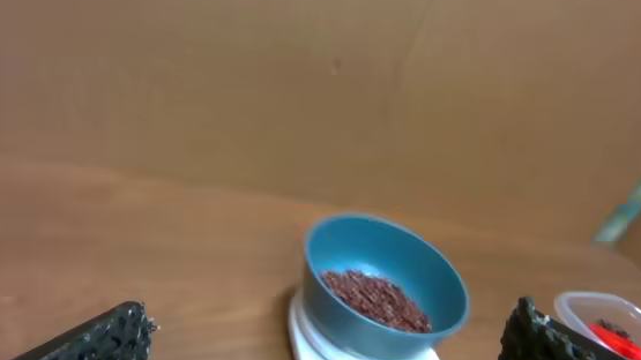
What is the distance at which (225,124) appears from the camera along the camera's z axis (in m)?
0.562

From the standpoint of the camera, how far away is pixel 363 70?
0.565 meters

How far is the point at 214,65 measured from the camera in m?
0.519

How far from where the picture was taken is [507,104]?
645 millimetres

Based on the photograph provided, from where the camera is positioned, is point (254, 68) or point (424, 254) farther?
point (254, 68)

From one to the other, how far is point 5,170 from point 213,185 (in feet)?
0.854

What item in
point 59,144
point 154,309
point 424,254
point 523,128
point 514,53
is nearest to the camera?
point 154,309

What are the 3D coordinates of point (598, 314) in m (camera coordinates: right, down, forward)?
(0.401, 0.193, 0.515)

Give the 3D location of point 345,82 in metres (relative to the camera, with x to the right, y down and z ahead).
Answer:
(0.039, -0.146, 0.569)

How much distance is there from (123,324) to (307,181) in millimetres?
556

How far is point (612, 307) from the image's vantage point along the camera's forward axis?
51.3 cm

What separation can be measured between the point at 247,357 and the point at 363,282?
146 millimetres

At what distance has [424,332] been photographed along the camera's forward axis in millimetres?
363

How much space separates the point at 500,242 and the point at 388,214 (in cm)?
24.5

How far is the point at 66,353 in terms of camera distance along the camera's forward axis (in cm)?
6.8

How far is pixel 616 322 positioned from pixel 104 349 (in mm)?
662

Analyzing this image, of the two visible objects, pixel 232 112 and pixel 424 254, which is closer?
pixel 424 254

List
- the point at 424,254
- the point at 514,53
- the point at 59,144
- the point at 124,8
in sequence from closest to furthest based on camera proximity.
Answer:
the point at 424,254, the point at 124,8, the point at 59,144, the point at 514,53

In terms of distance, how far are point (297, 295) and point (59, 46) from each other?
41.9 centimetres

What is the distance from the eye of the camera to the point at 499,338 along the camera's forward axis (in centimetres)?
47.8

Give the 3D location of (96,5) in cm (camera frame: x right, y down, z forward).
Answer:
(-26.7, -20.9, 46.0)

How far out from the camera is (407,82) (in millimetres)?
589

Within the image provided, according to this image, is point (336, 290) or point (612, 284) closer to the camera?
point (336, 290)
